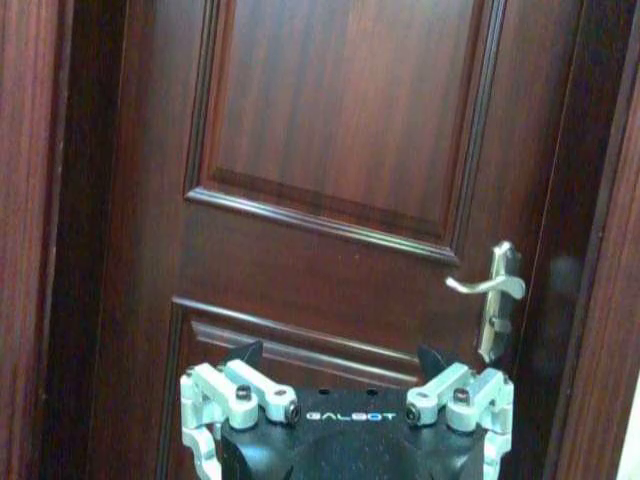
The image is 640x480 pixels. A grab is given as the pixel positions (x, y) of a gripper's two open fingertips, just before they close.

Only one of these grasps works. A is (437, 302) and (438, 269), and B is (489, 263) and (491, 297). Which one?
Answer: B

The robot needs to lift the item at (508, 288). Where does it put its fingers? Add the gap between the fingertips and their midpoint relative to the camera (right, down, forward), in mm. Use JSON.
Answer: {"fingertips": [[475, 297], [477, 268]], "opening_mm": 34, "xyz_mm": [233, 44, 500]}

